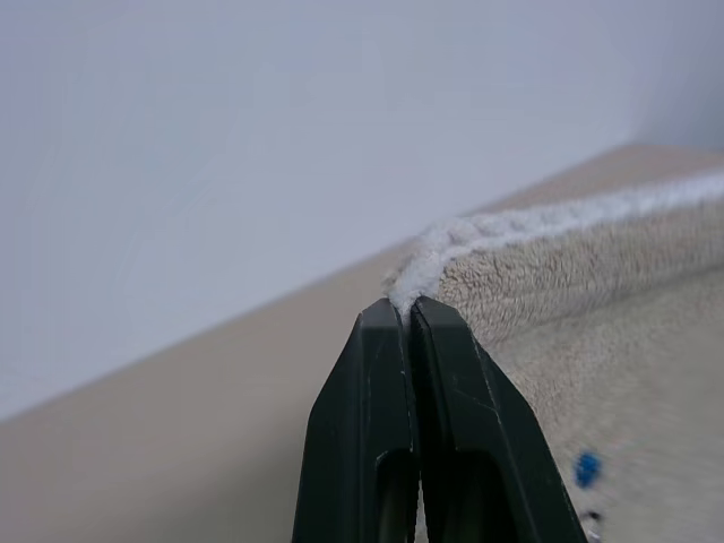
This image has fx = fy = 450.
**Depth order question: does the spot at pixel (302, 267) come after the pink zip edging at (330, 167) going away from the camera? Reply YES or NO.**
I'd need a view that shows the pink zip edging, and this one doesn't.

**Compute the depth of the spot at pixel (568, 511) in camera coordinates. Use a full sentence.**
The spot at pixel (568, 511) lies at roughly 5.5 cm from the camera.

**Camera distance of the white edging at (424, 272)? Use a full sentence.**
Measured from the camera, the white edging at (424, 272) is 9.4 cm away.

